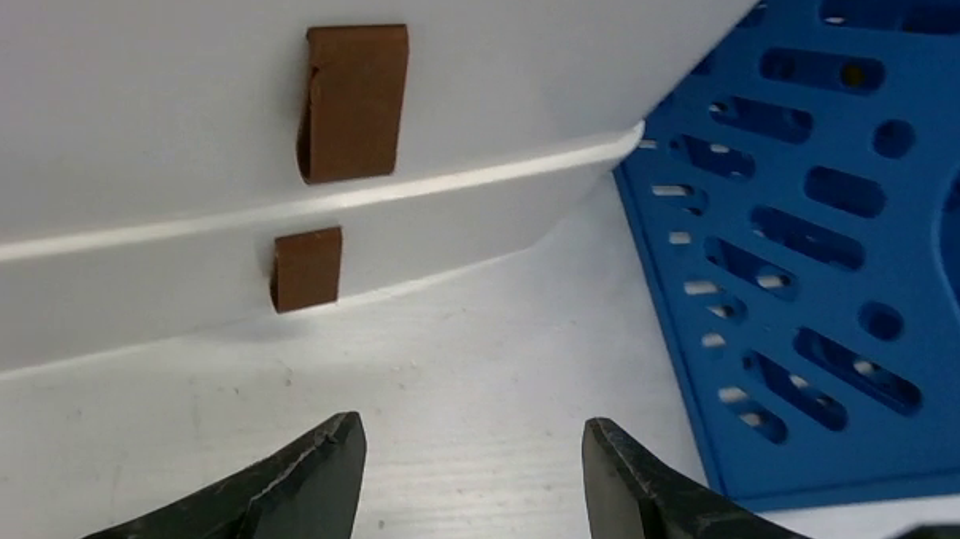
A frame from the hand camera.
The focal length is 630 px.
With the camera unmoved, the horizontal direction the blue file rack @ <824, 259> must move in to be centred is left.
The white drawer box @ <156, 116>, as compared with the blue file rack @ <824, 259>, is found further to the left in the image.
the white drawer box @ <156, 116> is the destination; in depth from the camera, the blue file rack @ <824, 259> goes closer
